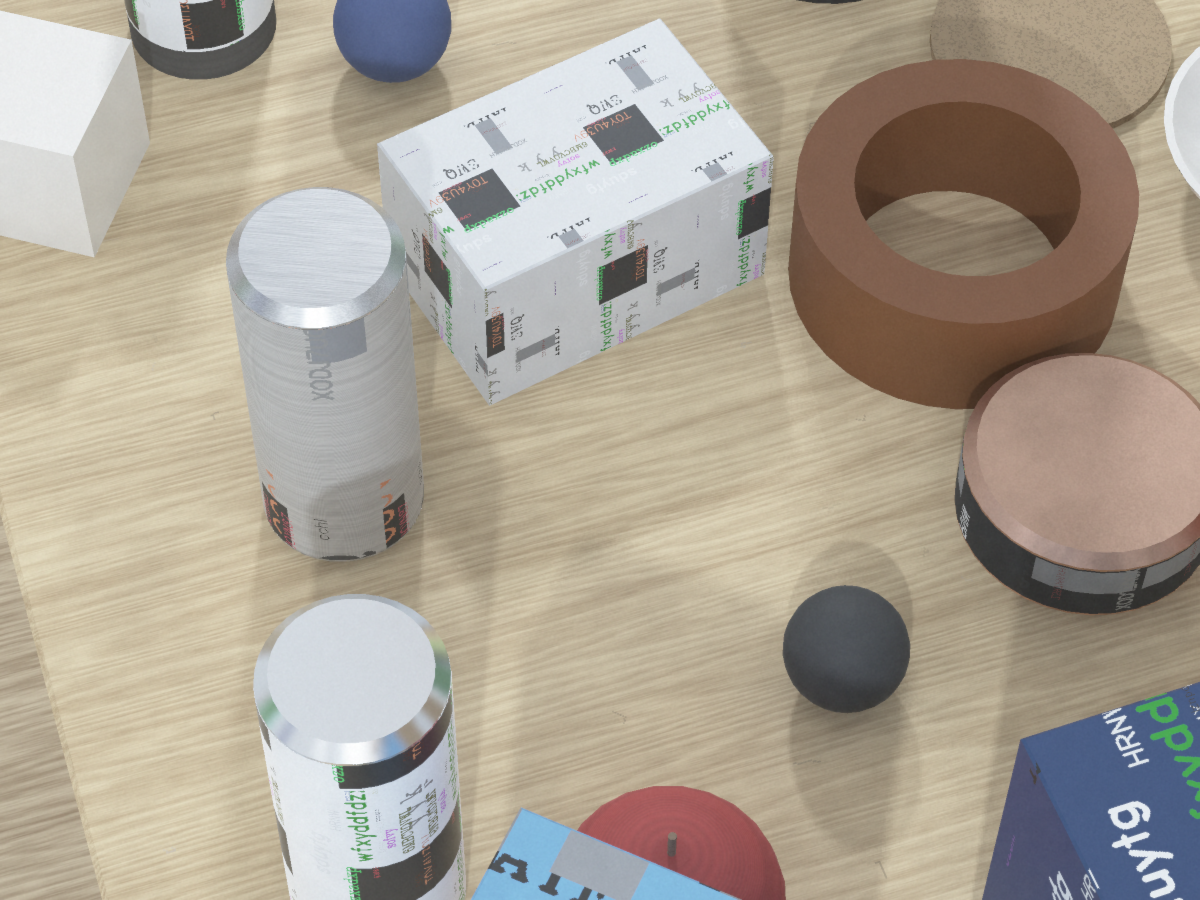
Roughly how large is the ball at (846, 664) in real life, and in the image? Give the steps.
True size ≈ 3.9 cm
Edges: (846, 585), (846, 712)
Size in pixels = 712 - 585 = 127 px
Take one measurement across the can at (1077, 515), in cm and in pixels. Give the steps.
True size ≈ 8.7 cm
Edges: (1077, 353), (1077, 613)
Size in pixels = 613 - 353 = 260 px
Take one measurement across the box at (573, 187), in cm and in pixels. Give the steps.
True size ≈ 9.5 cm
Edges: (522, 79), (642, 331)
Size in pixels = √((642 - 522)² + (331 - 79)²) = 279 px
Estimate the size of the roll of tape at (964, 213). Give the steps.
True size ≈ 12.4 cm
Edges: (943, 407), (982, 61)
Size in pixels = √((982 - 943)² + (407 - 61)²) = 348 px
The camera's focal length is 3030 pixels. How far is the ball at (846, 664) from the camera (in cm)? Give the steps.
Depth = focal length · true size / size in pixels = 3030 · 3.9 / 127 = 93.0 cm
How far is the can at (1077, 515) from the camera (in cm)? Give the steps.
Depth = focal length · true size / size in pixels = 3030 · 8.7 / 260 = 101.4 cm
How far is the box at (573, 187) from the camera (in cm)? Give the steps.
Depth = focal length · true size / size in pixels = 3030 · 9.5 / 279 = 103.2 cm
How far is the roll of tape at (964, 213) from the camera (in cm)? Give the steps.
Depth = focal length · true size / size in pixels = 3030 · 12.4 / 348 = 108.0 cm
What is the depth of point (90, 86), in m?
1.033
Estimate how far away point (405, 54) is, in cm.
108.0
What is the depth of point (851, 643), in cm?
92.8
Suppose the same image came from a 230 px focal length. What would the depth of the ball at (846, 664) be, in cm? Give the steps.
Depth = focal length · true size / size in pixels = 230 · 3.9 / 127 = 7.1 cm
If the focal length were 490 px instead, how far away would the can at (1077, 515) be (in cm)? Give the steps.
Depth = focal length · true size / size in pixels = 490 · 8.7 / 260 = 16.4 cm
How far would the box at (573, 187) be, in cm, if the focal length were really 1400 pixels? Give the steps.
Depth = focal length · true size / size in pixels = 1400 · 9.5 / 279 = 47.7 cm
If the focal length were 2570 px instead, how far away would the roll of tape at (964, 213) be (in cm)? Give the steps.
Depth = focal length · true size / size in pixels = 2570 · 12.4 / 348 = 91.6 cm
